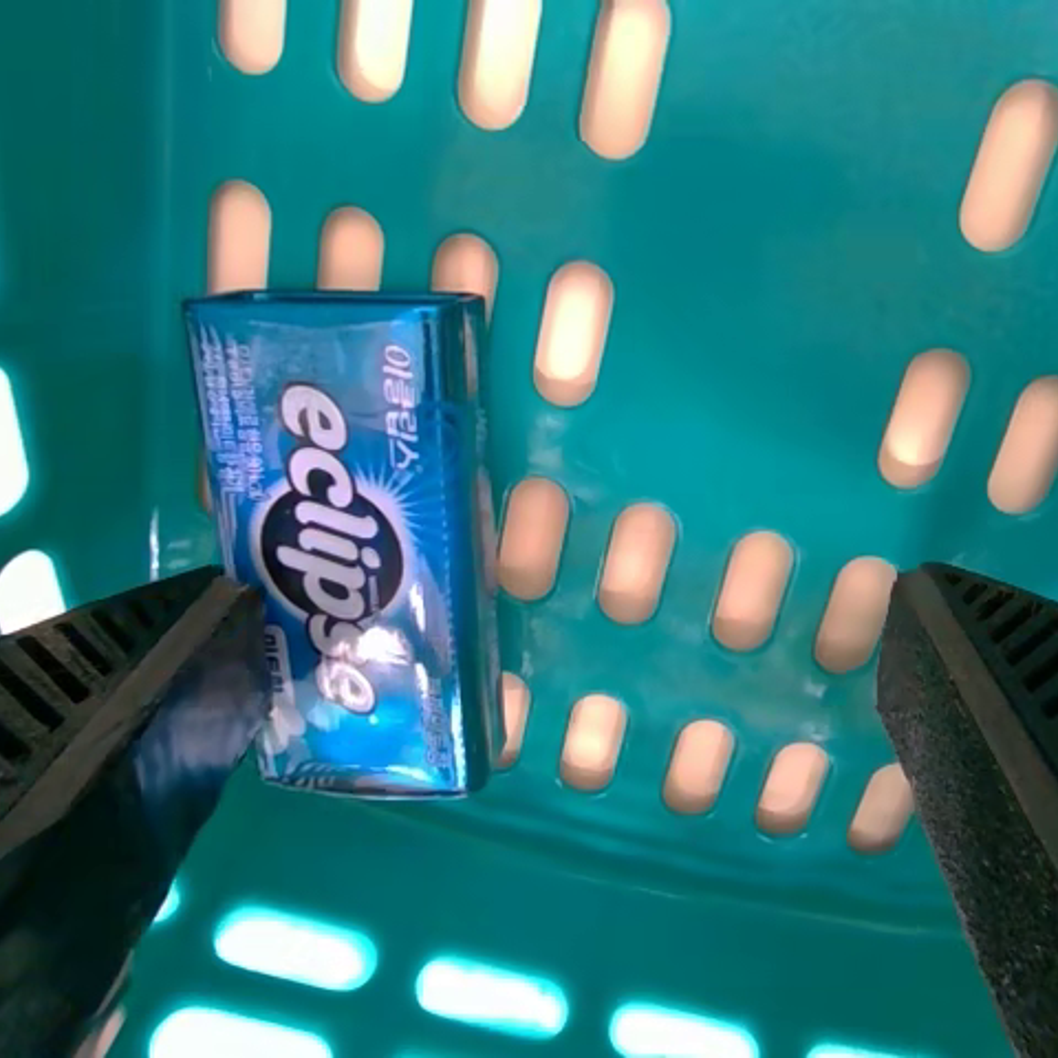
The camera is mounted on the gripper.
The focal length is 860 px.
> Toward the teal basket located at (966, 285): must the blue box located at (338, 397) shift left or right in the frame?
right
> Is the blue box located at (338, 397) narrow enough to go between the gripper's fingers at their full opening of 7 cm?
Yes.
